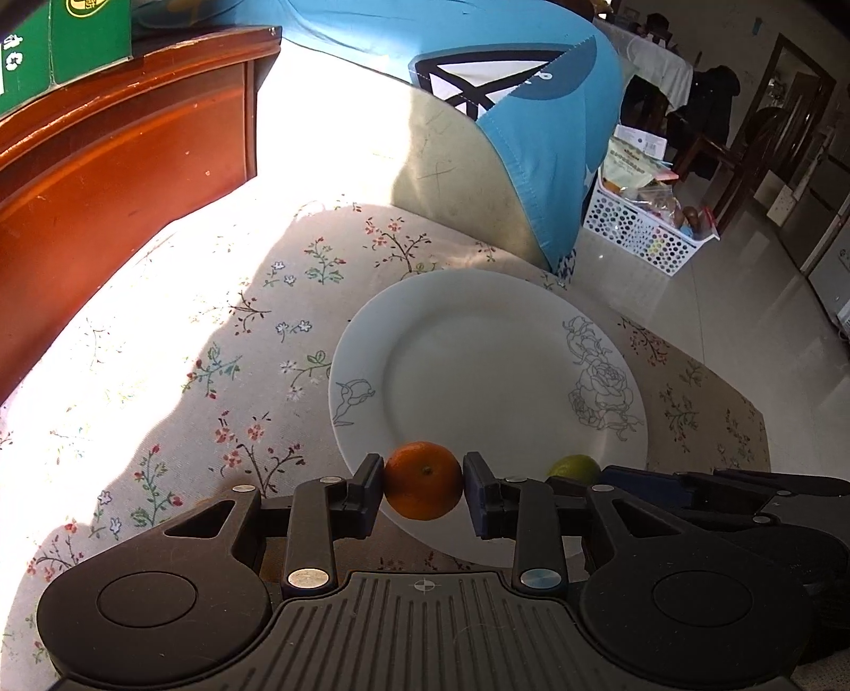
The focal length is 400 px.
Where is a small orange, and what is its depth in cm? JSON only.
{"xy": [423, 478], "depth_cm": 13.4}
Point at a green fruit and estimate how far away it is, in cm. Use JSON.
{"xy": [577, 464], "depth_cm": 18.9}
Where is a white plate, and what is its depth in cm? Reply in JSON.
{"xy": [465, 361], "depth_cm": 25.0}
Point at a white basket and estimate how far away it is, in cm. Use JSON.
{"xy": [642, 234], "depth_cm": 100.9}
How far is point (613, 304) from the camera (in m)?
0.930
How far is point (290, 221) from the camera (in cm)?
30.7
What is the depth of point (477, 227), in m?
0.322
